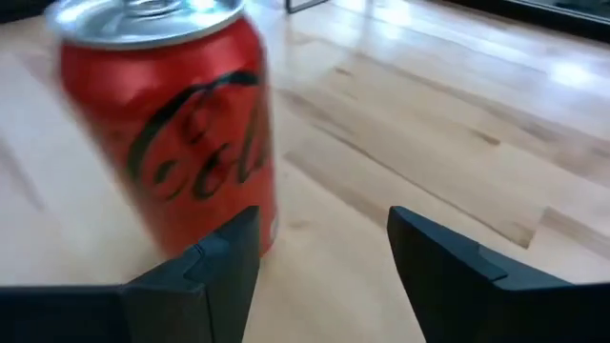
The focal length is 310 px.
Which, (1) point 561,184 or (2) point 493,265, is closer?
(2) point 493,265

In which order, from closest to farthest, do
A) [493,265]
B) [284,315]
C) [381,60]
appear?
1. [493,265]
2. [284,315]
3. [381,60]

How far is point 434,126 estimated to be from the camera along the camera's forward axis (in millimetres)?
253

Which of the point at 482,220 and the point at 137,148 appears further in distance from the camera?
the point at 482,220

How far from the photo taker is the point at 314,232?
0.598 feet

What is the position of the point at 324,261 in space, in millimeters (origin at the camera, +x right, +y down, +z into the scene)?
(11, 50, 169)

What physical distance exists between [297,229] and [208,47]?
4.71 inches

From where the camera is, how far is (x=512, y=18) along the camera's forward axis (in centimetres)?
41.4

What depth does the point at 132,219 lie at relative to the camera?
18.6 cm

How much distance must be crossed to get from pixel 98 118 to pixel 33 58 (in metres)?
0.335

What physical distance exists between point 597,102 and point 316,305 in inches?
12.51

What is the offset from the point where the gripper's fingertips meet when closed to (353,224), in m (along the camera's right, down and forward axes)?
(0.019, 0.014, 0.077)

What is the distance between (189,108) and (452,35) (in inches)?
15.18

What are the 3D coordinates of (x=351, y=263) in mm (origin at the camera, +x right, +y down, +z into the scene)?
(26, 51, 169)

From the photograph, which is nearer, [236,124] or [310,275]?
[236,124]

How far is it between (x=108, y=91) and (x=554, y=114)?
327mm

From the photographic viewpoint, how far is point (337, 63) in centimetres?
32.3

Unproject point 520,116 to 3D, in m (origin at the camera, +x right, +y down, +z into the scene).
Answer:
(0.187, -0.046, 0.264)

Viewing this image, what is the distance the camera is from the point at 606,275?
0.544ft

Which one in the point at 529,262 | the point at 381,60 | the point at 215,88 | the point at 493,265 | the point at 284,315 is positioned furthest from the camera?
the point at 381,60

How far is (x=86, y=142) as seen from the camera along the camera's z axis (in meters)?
0.232

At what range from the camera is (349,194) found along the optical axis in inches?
7.93

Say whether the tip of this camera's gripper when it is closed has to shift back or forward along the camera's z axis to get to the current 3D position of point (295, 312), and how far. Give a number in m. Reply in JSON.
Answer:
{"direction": "forward", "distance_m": 0.042}

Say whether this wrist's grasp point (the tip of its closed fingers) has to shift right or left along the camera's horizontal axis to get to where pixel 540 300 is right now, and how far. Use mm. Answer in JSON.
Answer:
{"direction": "right", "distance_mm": 27}

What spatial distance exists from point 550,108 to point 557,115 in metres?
0.011

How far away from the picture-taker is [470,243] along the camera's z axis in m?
0.076

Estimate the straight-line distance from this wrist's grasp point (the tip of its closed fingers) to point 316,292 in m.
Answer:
0.065
